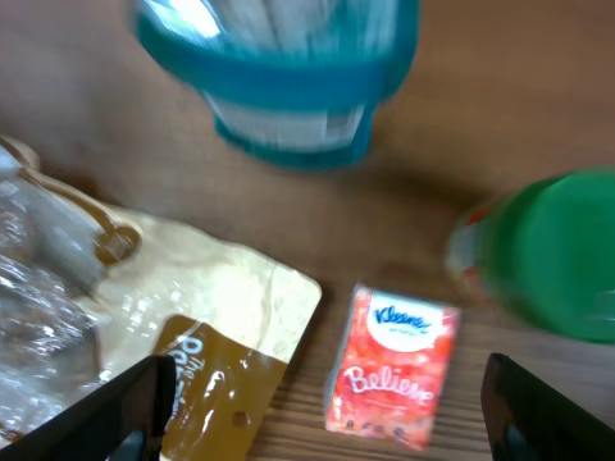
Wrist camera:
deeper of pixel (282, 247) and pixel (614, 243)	pixel (282, 247)
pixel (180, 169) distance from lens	23.6 cm
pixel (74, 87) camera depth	24.0 cm
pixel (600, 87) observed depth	23.4 cm
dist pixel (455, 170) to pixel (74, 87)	22.1 cm
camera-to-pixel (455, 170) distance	23.3 cm
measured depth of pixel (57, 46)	24.1 cm
